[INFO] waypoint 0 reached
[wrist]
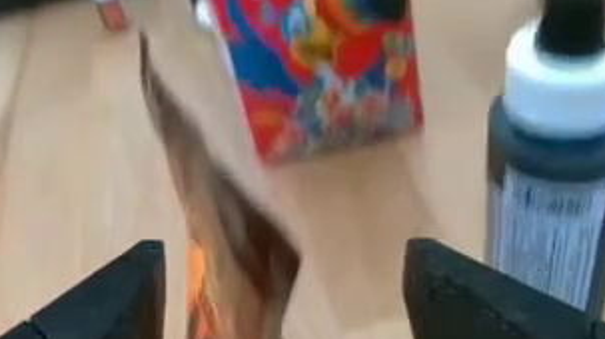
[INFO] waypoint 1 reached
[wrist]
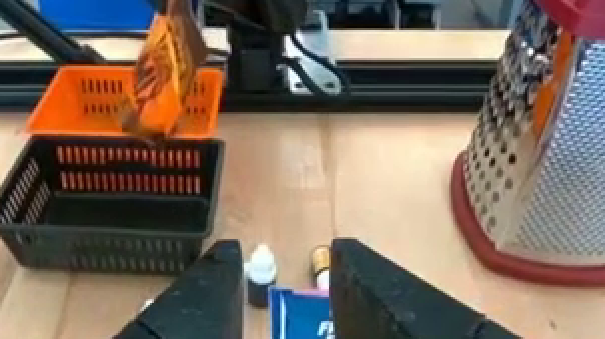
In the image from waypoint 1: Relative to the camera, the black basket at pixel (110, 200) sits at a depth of 512 mm.
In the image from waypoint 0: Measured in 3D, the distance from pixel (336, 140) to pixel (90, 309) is 214 mm.
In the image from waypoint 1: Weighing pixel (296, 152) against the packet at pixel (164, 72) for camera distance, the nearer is the packet at pixel (164, 72).
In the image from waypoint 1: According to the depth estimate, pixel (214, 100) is 547 mm from the camera.
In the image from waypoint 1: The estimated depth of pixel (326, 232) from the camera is 505 mm.
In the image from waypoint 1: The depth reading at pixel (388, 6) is 2323 mm.
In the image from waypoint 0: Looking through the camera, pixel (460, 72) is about 318 mm away.
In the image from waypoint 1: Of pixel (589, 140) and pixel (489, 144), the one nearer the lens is pixel (589, 140).
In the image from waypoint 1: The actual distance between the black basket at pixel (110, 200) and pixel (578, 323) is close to 350 mm.
